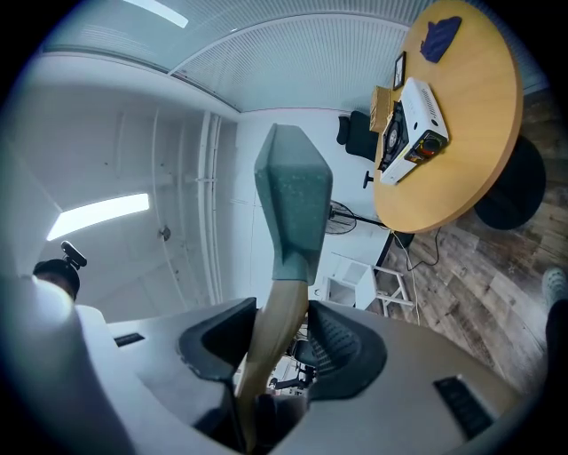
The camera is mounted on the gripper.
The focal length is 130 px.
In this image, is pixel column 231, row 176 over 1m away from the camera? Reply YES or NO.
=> YES
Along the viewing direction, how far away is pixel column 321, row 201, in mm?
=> I'd estimate 75mm.
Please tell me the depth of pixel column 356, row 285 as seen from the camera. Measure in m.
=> Looks like 1.394m.
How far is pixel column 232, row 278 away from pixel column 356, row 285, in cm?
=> 256.5cm
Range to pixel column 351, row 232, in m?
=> Approximately 1.707m.
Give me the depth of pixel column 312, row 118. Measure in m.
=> Estimated at 1.319m.
